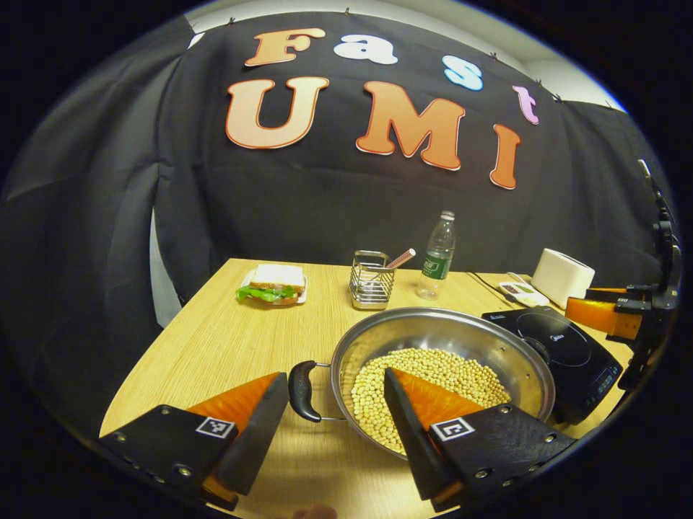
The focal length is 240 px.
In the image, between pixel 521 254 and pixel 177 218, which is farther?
pixel 521 254

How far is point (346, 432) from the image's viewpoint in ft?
0.609

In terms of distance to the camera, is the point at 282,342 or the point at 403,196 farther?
the point at 403,196

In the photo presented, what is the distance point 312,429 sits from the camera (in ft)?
0.603

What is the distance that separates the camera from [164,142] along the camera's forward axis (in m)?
0.472

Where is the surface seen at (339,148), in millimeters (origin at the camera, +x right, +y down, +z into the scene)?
(-16, -388, 632)

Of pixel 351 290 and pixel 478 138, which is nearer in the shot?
pixel 351 290

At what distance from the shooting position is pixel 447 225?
0.495m

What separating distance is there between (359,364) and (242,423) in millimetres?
216

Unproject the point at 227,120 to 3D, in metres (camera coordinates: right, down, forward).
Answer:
(-0.359, -0.493, 0.519)

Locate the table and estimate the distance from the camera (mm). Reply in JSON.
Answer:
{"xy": [218, 346], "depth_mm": 286}

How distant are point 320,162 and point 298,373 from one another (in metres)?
0.652

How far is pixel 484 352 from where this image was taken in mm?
284

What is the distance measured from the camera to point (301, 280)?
464 millimetres

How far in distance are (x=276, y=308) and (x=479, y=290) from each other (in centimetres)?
56.7

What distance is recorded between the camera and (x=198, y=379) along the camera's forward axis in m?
0.213

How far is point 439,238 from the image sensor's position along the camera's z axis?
503 millimetres

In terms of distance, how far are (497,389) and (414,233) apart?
2.126 ft
